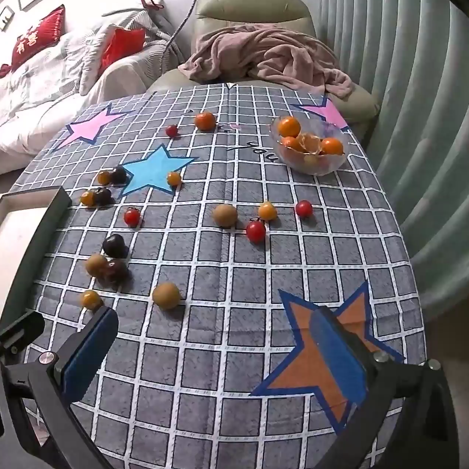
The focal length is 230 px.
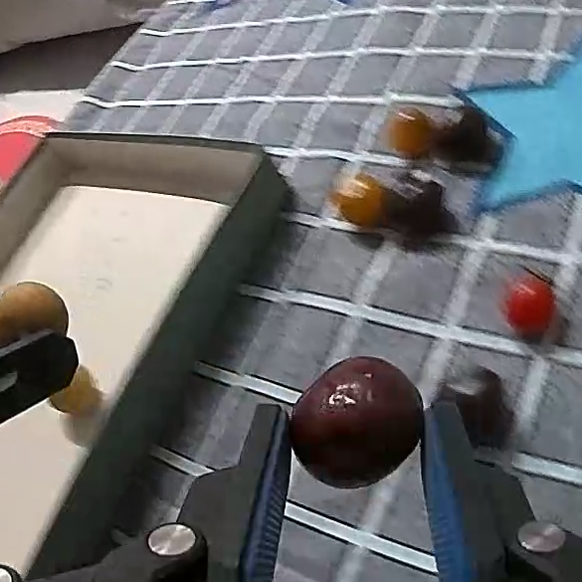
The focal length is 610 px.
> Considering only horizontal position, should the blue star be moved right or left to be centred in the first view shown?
Right.
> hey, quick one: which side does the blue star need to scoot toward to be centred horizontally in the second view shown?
Left.
